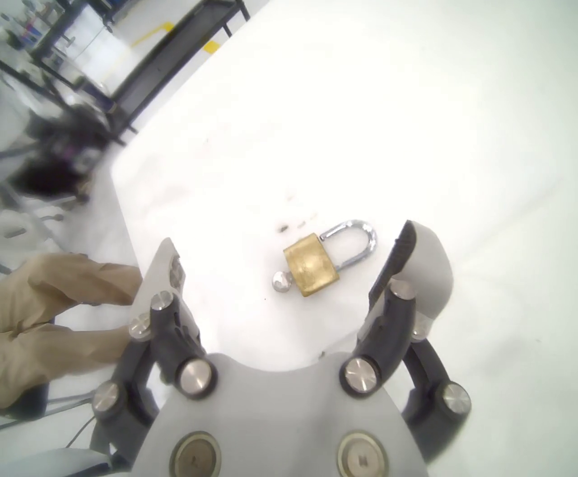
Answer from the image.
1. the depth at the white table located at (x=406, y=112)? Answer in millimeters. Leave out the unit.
203
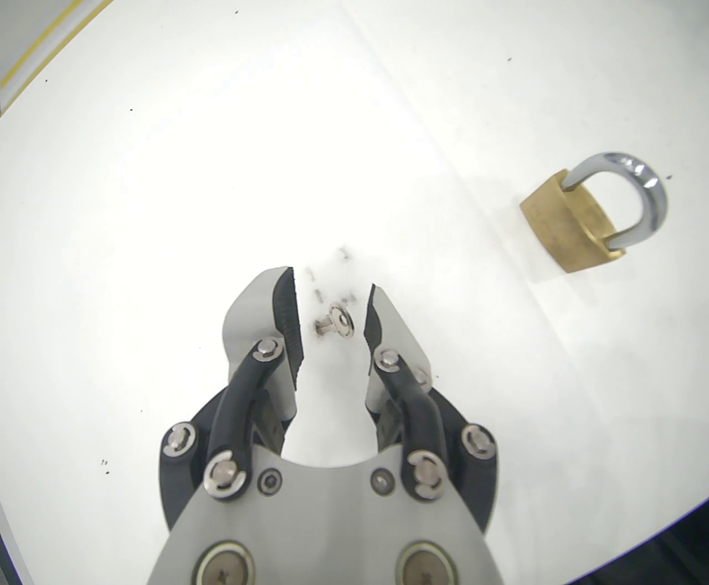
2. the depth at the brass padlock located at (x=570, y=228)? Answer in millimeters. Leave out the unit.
115
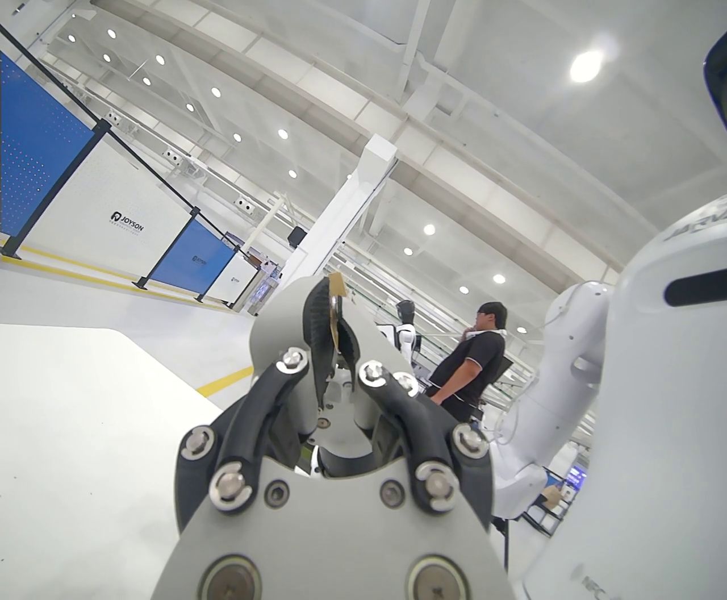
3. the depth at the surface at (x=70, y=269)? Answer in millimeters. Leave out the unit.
2137
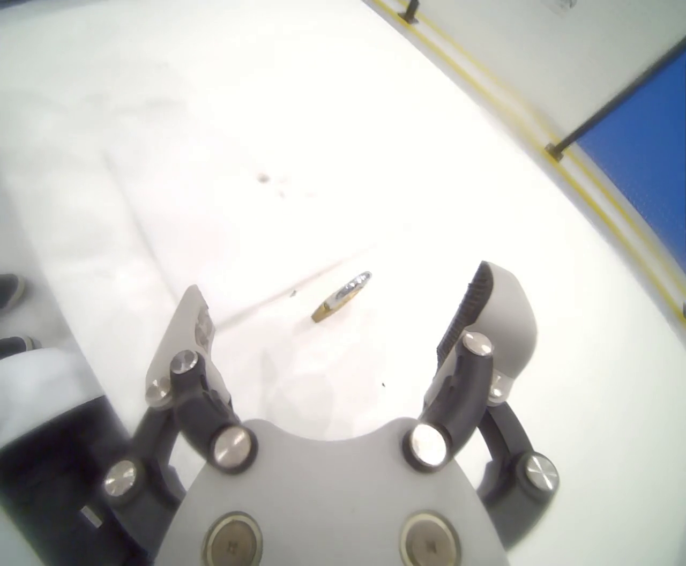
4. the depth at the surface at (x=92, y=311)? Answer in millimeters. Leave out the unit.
174
